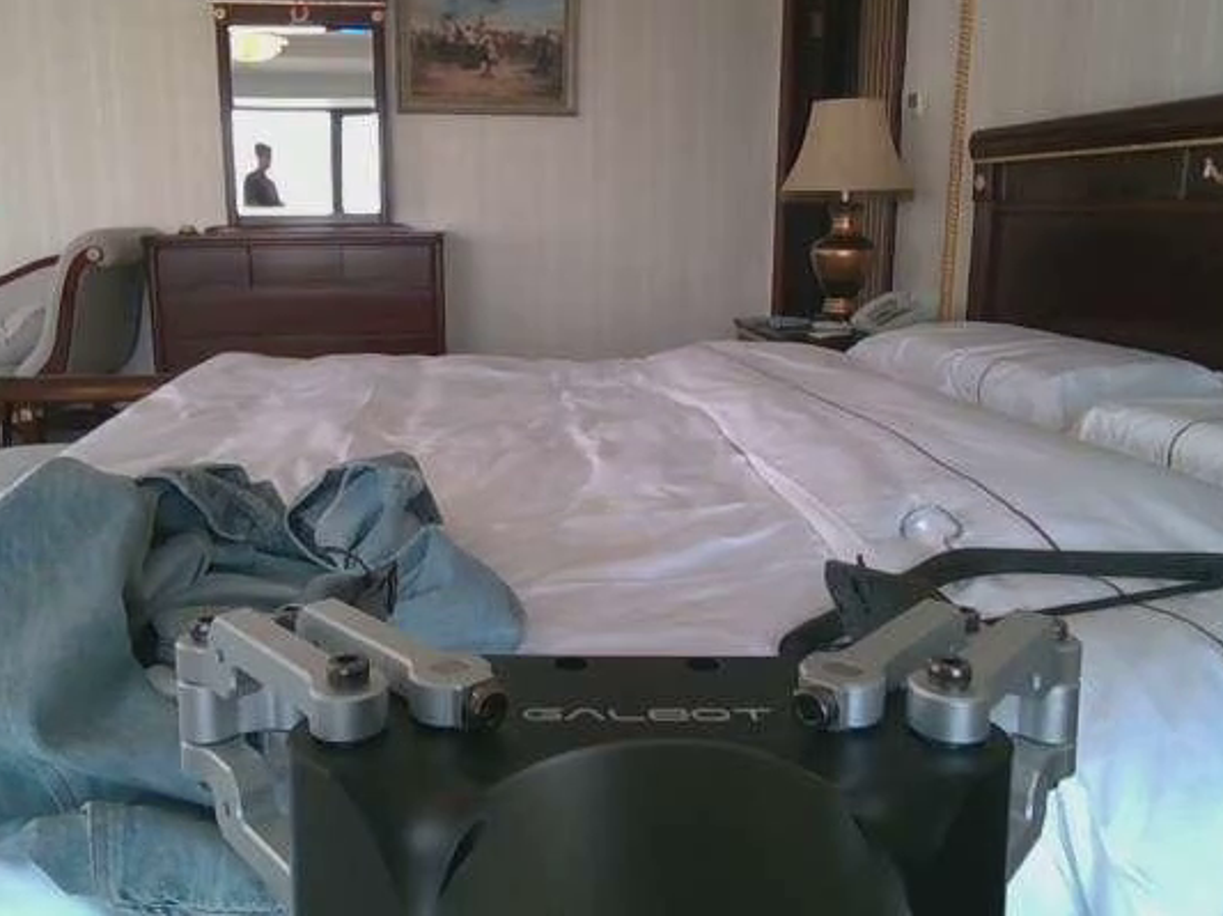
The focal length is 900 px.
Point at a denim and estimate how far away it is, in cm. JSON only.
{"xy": [14, 653], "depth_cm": 58.1}
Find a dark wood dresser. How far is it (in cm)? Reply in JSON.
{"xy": [340, 290], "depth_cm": 359.3}
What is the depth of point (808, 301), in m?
4.229
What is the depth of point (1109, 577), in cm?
82.5
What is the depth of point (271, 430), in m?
1.452
